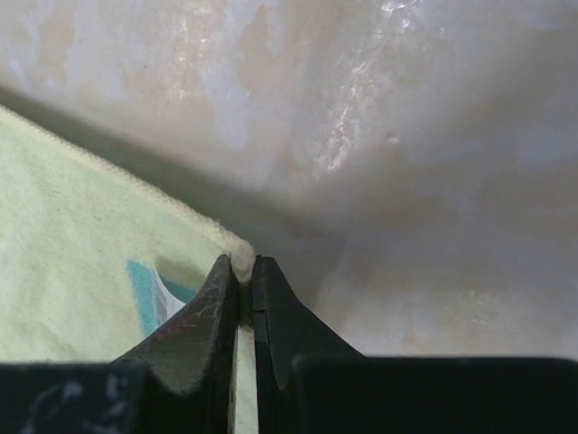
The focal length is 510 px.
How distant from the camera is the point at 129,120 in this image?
0.549 feet

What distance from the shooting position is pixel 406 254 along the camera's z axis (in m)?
0.139

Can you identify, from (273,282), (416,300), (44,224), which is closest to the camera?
(273,282)

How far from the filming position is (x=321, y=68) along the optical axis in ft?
0.420

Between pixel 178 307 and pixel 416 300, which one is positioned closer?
pixel 416 300

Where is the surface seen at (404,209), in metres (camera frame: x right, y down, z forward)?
(0.029, -0.002, 0.134)

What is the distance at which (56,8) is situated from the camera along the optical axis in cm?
16.2

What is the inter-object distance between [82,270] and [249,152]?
11.0cm

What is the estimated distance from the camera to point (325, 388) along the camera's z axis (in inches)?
1.34

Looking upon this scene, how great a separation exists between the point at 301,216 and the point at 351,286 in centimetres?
2.5

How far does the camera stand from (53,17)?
0.539ft

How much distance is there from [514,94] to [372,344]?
0.274 feet

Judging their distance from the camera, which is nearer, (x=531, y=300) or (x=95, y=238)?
(x=531, y=300)

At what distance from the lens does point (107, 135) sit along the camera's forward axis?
17.5cm

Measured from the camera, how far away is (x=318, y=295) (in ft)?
0.525

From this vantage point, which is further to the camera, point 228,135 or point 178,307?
point 178,307

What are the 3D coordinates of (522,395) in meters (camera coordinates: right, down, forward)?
(0.015, 0.011, 0.034)

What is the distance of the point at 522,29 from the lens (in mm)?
104

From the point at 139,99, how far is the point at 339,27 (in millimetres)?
73

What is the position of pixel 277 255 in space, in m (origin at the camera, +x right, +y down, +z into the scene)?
(-0.004, 0.012, 0.161)

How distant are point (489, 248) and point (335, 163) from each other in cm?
4.4

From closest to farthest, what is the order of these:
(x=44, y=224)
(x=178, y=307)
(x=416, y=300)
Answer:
(x=416, y=300)
(x=178, y=307)
(x=44, y=224)

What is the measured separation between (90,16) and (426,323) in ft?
0.452
